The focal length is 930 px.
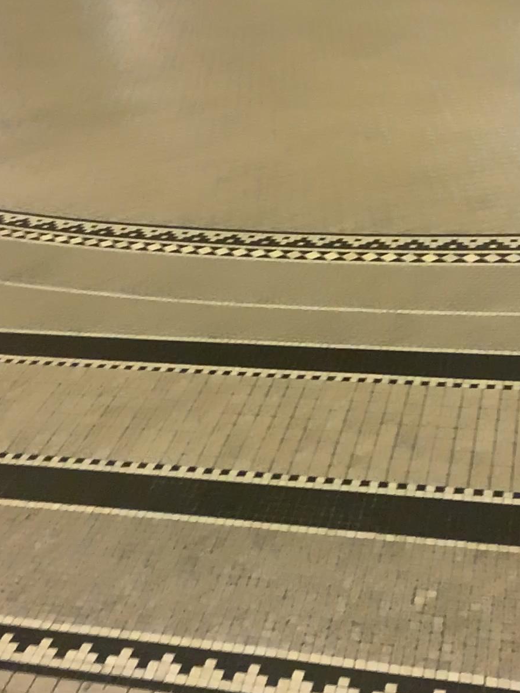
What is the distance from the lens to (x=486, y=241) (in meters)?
2.95

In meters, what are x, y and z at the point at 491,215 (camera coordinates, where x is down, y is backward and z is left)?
(-0.44, -3.11, -0.77)

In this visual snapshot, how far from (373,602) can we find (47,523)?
744mm

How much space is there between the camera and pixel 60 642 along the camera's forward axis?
1700 millimetres

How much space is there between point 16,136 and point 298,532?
3.16 m

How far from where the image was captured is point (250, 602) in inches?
68.1

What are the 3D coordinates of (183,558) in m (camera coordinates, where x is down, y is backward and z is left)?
(0.43, -1.86, 0.15)

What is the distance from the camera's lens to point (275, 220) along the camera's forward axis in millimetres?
3283

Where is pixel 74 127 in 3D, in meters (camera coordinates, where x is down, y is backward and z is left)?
(-1.03, -4.49, 0.87)

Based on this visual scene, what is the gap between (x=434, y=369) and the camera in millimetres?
2342

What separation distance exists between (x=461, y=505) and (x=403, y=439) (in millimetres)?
259

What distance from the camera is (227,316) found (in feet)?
8.91

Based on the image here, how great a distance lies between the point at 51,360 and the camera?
2626mm

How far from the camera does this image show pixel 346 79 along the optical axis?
15.4 feet

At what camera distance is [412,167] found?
3571 mm

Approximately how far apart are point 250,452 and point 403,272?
954 mm
